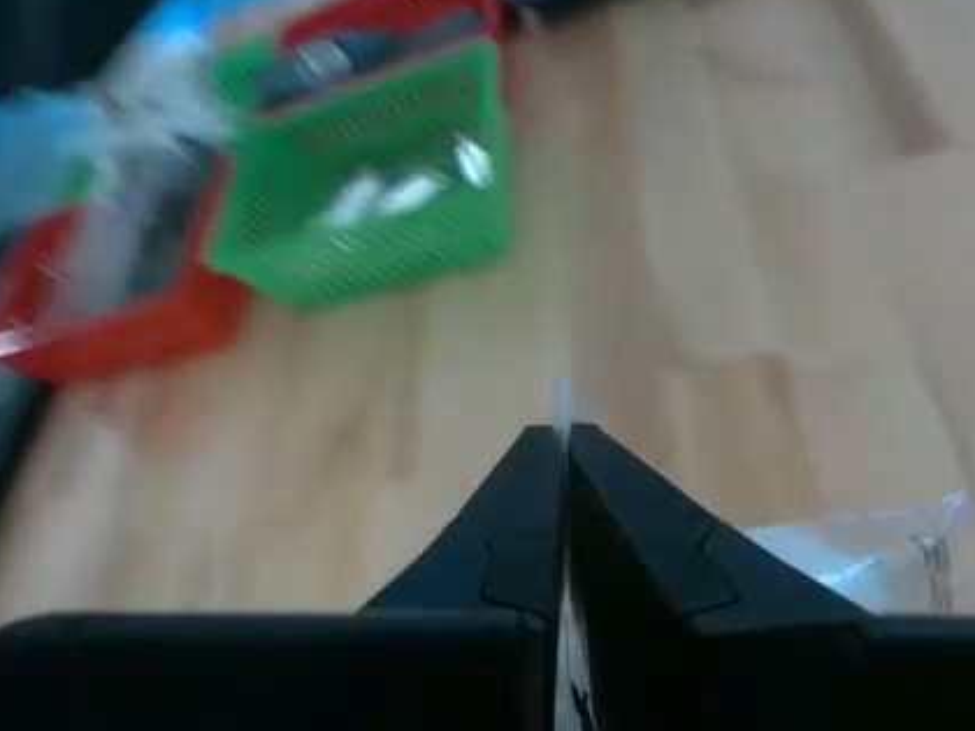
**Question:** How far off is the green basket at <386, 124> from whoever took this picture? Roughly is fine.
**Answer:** About 42 centimetres.

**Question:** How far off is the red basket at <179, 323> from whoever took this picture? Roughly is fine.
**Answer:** About 39 centimetres.

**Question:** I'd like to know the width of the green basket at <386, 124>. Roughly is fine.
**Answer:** The green basket at <386, 124>: about 15 centimetres.

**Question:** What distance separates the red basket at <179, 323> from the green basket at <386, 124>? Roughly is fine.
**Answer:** I'd say 15 centimetres.

